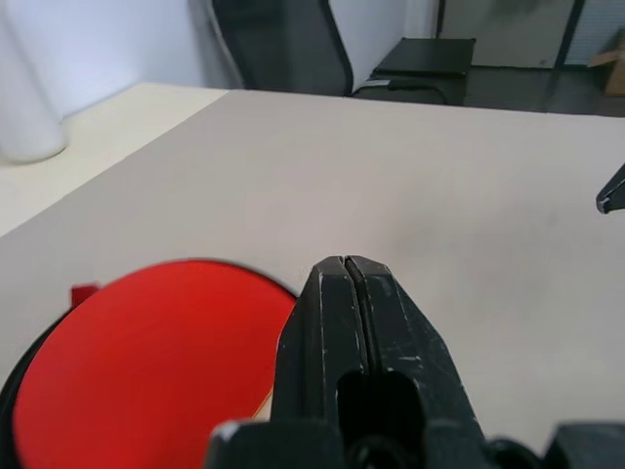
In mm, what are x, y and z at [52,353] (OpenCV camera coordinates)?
(-151, 67, 222)

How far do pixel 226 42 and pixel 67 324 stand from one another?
0.77 metres

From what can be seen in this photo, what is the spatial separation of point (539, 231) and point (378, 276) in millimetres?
277

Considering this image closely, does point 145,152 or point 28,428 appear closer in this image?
point 28,428

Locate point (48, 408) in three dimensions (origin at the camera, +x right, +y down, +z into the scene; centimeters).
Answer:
(-13.5, 8.8, 19.6)

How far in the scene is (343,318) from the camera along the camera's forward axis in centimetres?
6.7

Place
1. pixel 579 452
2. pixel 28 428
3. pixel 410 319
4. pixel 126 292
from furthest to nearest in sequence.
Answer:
pixel 126 292 → pixel 28 428 → pixel 410 319 → pixel 579 452

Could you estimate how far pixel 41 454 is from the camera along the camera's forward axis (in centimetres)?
17.8

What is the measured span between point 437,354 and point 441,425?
0.01 m

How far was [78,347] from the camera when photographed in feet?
0.74

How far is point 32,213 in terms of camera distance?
381 millimetres

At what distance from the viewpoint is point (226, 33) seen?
835mm

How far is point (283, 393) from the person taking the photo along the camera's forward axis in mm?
62

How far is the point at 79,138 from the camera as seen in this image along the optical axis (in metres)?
0.53

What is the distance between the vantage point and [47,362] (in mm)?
217

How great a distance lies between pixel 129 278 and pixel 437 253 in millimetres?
223

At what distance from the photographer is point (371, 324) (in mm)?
67

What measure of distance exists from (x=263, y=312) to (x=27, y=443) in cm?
13.1

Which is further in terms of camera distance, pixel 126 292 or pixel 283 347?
pixel 126 292

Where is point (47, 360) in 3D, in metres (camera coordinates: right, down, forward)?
(-0.152, 0.070, 0.219)

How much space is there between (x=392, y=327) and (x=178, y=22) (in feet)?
2.90

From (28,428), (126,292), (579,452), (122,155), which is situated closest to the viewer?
(579,452)

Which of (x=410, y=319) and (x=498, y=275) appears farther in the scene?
(x=498, y=275)
